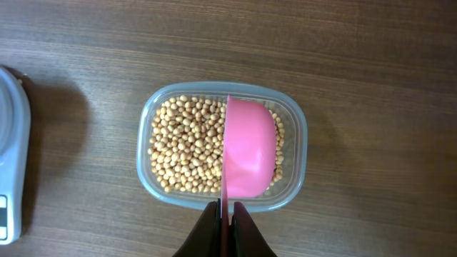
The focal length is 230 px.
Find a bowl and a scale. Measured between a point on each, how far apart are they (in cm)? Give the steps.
Bowl: pixel (213, 90), depth ≈ 22.2 cm
Scale: pixel (15, 107), depth ≈ 27.0 cm
Gap across the image ≈ 23.6 cm
Depth gap = 27.0 − 22.2 = 4.8 cm
Total distance = √(gap across the image² + depth gap²) = √(23.6² + 4.8²) = 24.1 cm
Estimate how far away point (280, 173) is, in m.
0.247
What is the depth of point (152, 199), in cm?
28.7
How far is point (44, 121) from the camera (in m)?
0.293
